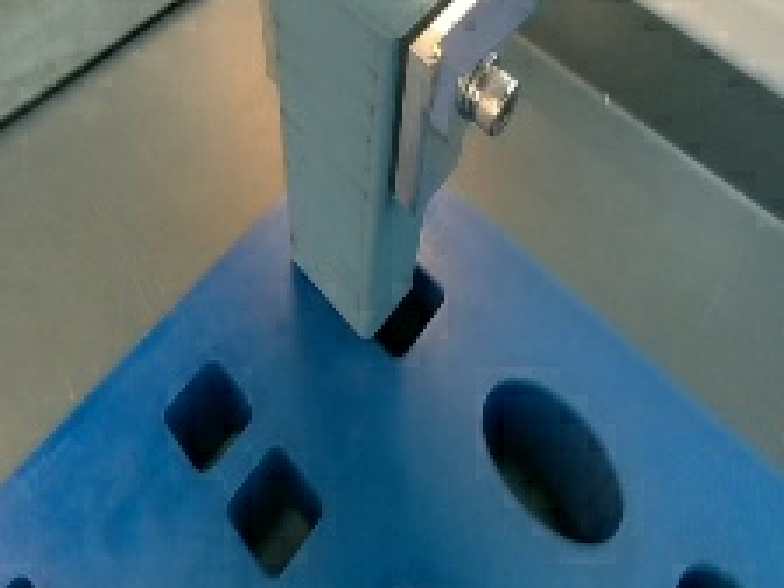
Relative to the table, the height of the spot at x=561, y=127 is 0 millimetres.
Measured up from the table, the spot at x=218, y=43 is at 0 millimetres.
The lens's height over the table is 218 millimetres.
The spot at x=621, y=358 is 49 millimetres above the table.
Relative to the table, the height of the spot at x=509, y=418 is 29 millimetres.
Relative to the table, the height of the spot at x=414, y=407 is 49 millimetres.
